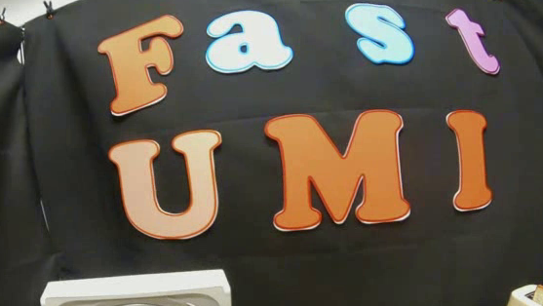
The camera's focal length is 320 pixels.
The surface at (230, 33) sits 866 mm from the camera.
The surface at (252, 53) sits 852 mm from the camera.
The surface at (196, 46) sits 863 mm from the camera.
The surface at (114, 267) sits 789 mm from the camera.
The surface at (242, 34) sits 863 mm from the camera.
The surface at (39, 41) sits 841 mm from the camera.
